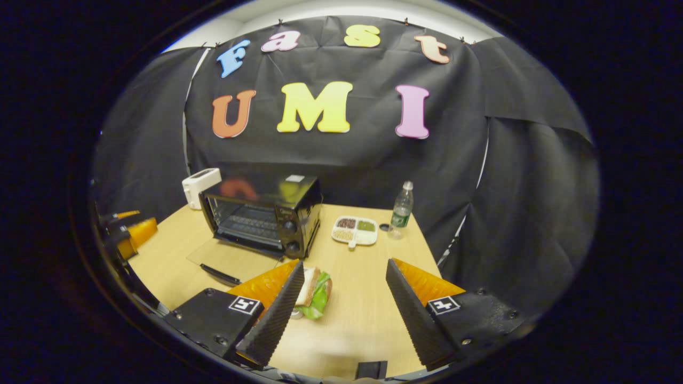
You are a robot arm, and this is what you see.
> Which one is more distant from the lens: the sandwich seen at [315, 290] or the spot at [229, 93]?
spot at [229, 93]
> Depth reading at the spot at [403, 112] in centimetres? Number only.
64.4
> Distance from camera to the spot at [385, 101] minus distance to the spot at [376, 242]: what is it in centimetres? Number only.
10.3
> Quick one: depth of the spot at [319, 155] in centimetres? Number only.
76.6
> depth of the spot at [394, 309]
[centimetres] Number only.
29.9
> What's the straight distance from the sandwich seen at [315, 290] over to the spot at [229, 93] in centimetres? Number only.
111.3
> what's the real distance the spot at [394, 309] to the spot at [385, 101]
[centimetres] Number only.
84.8
